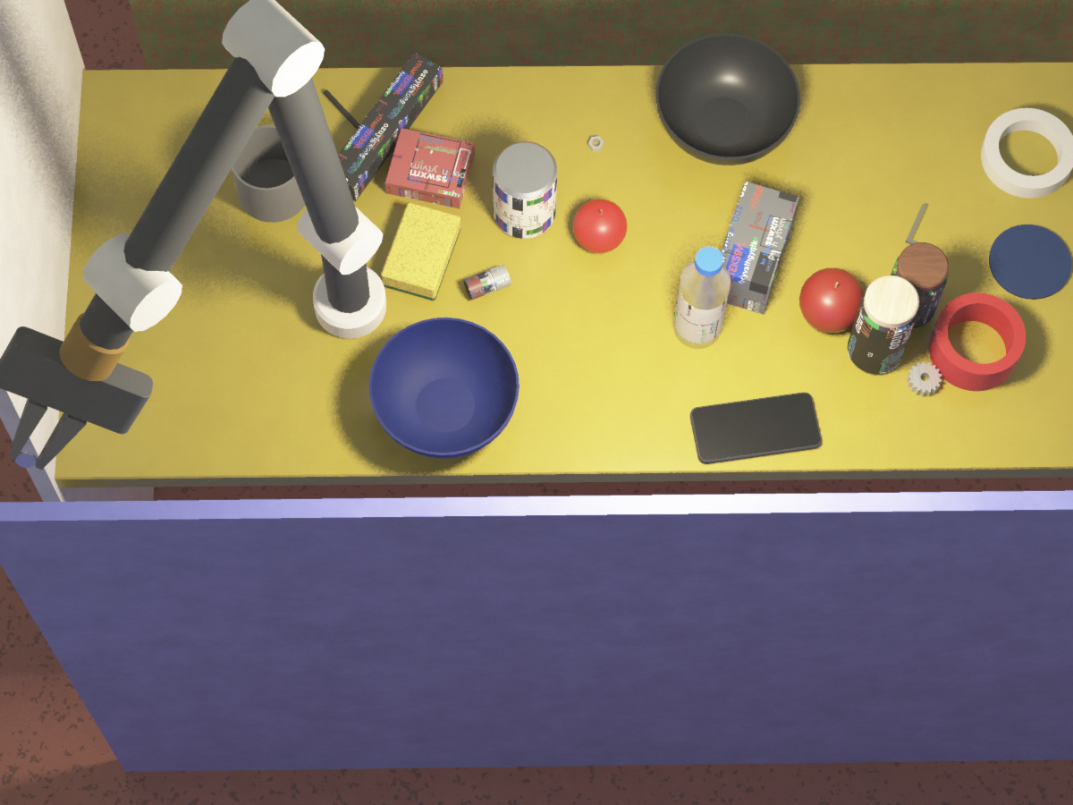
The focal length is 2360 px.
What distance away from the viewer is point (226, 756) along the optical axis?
126.02 inches

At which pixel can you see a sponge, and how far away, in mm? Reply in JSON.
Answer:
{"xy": [421, 251], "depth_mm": 2748}

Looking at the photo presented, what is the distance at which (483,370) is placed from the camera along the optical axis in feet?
8.884

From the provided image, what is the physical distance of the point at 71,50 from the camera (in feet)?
9.180

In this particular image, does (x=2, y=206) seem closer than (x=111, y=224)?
Yes

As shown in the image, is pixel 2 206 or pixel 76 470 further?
pixel 76 470

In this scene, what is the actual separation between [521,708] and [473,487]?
51.2 centimetres

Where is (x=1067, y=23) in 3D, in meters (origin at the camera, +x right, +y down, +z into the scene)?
(0.780, -0.556, 3.473)

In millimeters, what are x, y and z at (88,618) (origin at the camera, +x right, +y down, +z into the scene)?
(-500, 241, 2641)

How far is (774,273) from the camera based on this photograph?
2.694m

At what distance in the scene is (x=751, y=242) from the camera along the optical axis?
2.708 meters

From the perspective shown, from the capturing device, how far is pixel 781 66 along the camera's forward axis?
2.823m

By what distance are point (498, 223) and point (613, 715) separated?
0.681 meters

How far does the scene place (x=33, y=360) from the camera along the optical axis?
7.485 ft

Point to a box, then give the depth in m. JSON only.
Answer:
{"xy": [388, 122], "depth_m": 2.812}

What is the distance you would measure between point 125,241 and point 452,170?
2.134 feet

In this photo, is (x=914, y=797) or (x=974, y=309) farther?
(x=914, y=797)

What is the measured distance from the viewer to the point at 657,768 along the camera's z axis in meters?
3.279

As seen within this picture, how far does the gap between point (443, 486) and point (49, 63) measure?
39.92 inches
